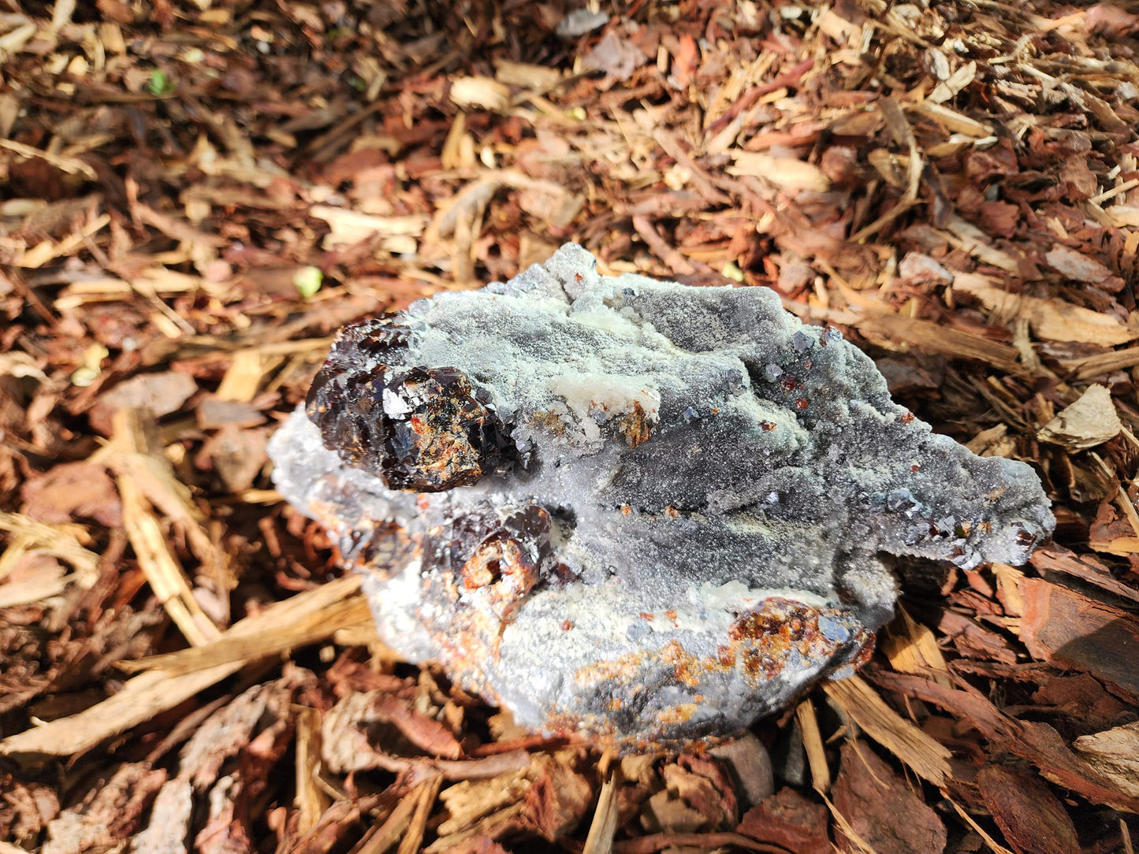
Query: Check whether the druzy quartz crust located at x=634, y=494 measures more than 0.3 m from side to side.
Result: No
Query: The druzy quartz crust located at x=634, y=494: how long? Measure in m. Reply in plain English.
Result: I make the druzy quartz crust located at x=634, y=494 about 0.201 m.
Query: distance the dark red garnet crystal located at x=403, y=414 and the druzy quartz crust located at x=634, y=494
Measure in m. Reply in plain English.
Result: Approximately 0.063 m.
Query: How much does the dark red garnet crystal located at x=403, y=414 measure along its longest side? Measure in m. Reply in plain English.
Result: 0.049 m end to end.
